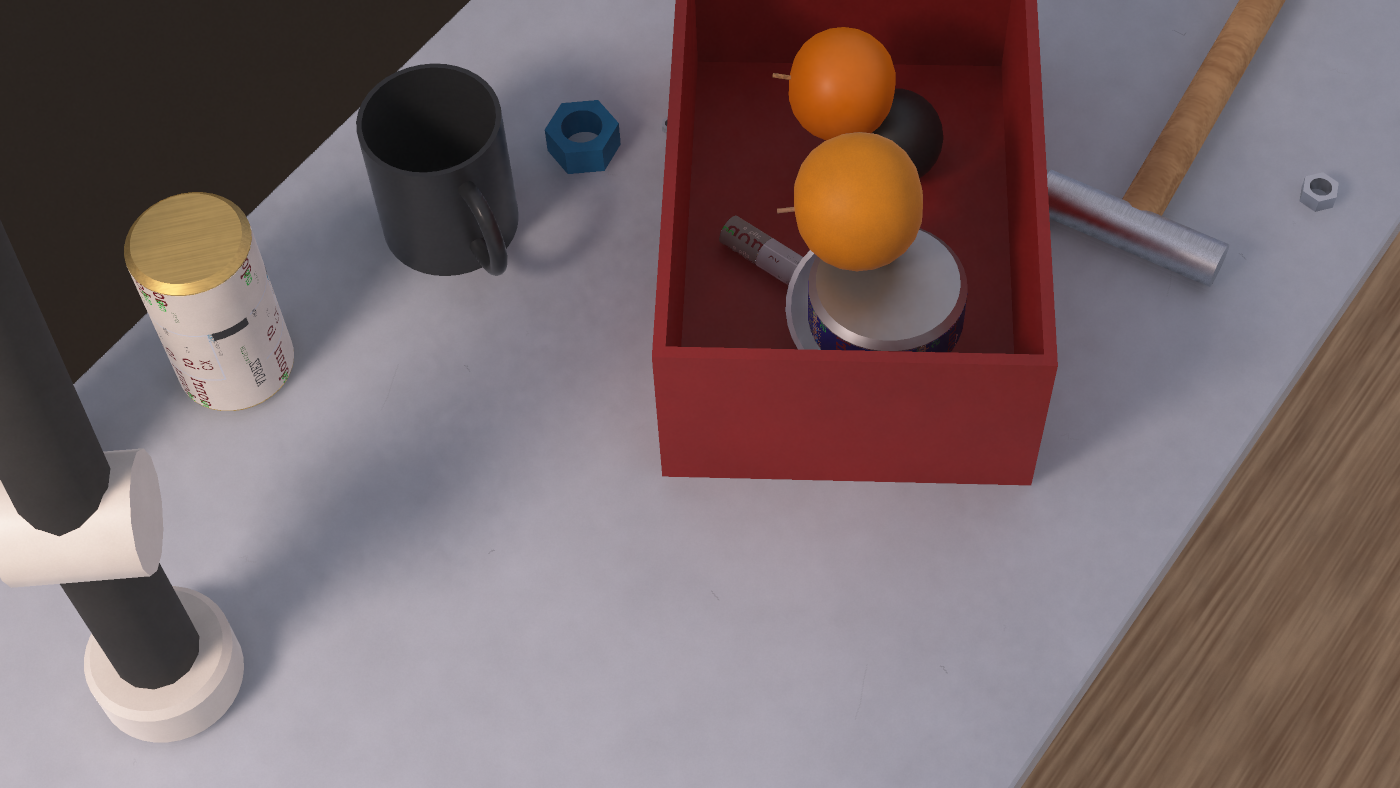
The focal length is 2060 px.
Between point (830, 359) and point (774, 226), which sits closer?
point (830, 359)

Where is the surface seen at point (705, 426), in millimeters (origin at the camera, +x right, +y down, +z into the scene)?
(3, 17, 1074)

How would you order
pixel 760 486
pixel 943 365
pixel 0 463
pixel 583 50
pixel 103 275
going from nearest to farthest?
pixel 0 463
pixel 943 365
pixel 760 486
pixel 583 50
pixel 103 275

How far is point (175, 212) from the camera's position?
1.072 m

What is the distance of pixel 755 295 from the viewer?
3.868 ft

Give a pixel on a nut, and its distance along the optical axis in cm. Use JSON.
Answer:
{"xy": [1320, 184], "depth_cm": 120.8}

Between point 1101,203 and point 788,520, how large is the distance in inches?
10.41

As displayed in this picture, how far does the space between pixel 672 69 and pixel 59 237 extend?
67.1 cm

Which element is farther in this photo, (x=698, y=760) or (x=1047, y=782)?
(x=1047, y=782)

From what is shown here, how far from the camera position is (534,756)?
1038mm

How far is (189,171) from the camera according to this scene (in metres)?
1.680

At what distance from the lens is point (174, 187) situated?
65.89 inches

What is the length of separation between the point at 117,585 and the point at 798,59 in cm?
47.0

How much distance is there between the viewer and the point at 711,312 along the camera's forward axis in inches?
46.20

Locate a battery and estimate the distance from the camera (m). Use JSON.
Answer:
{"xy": [759, 249], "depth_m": 1.175}

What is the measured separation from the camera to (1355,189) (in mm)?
1211

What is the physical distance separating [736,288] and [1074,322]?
0.634 feet

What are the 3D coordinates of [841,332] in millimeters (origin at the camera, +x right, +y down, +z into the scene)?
(74, -32, 1081)

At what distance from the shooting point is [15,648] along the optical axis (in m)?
1.077
